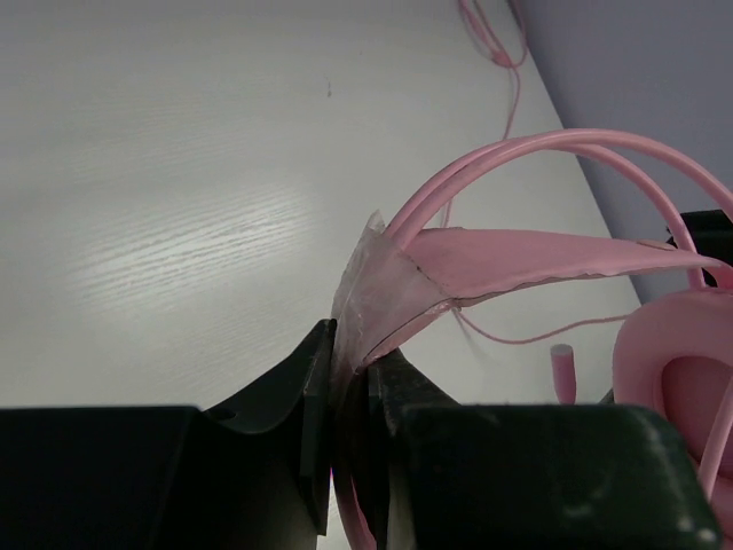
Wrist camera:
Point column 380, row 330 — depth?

roughly 113 mm

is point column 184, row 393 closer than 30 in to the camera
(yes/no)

yes

